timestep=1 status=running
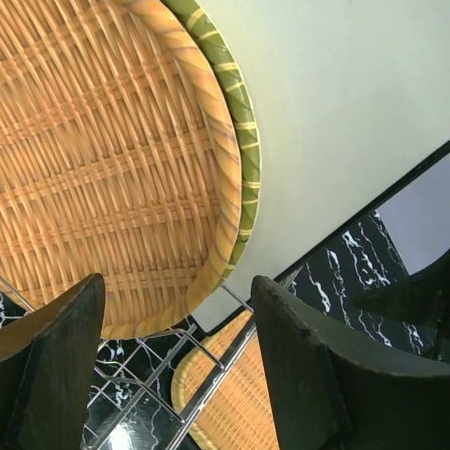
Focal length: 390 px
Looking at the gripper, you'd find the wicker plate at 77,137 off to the left in this shot.
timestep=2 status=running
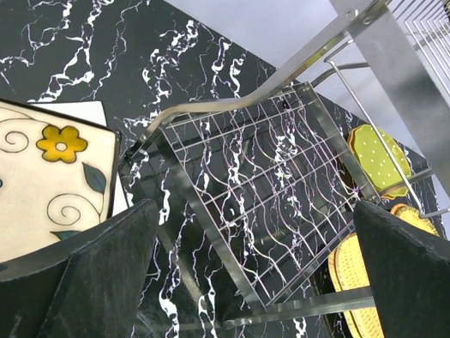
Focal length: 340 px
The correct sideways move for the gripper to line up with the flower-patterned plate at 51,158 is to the left.
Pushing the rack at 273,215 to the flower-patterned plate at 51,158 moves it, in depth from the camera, closer
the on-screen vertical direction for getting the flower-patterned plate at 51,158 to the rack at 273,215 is down
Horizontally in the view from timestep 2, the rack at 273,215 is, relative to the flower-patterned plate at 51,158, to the right.
